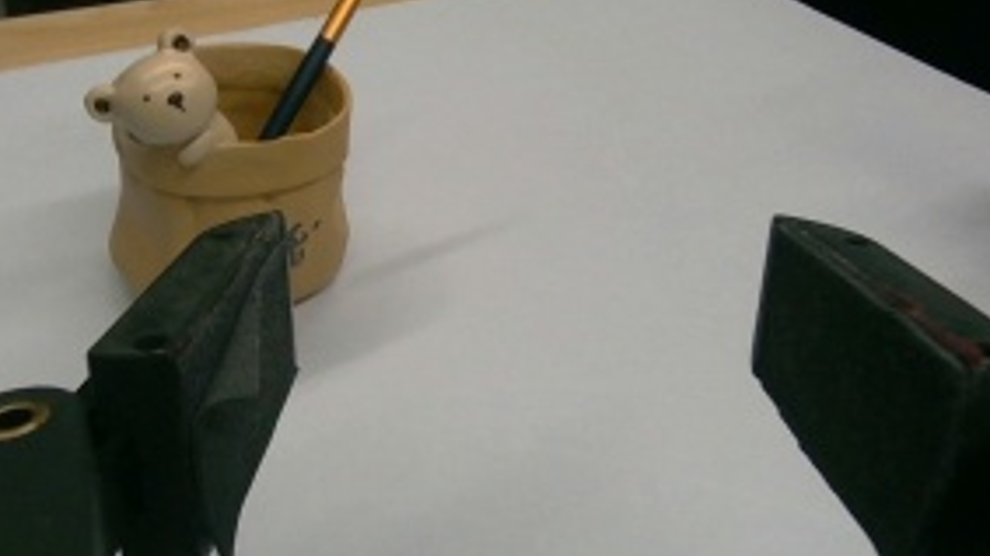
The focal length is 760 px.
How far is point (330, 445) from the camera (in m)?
0.24
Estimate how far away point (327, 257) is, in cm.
27.9
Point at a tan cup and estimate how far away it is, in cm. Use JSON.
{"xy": [253, 176], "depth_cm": 23.7}
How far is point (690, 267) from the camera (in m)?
0.34
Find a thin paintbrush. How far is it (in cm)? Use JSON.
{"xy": [299, 89], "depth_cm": 26.5}
